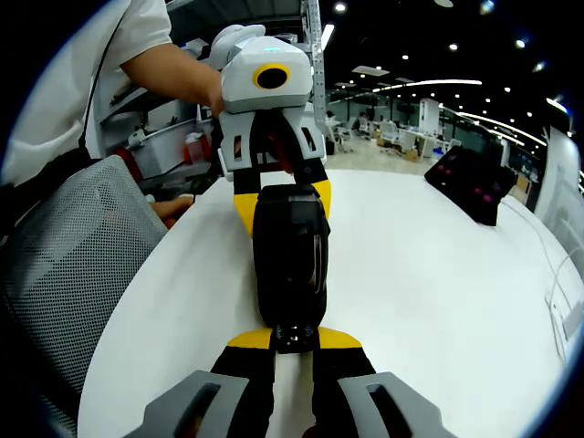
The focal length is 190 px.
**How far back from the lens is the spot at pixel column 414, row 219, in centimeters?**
roughly 24 cm

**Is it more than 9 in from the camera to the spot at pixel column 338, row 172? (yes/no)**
yes

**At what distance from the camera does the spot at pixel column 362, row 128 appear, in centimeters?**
roughly 444 cm

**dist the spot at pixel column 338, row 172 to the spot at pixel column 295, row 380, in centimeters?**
roughly 40 cm

